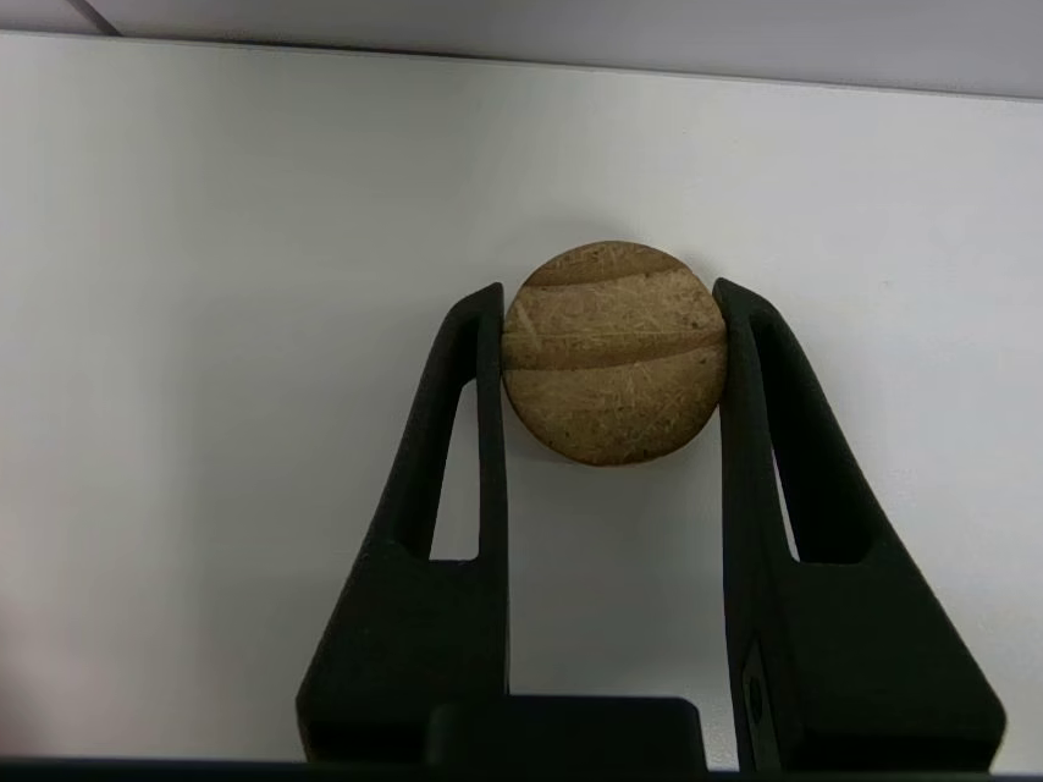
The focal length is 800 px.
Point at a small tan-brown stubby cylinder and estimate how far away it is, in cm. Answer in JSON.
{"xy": [616, 331], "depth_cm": 10.5}
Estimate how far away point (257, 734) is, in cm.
13.2
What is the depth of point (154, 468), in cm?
13.6
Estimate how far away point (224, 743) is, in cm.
13.1
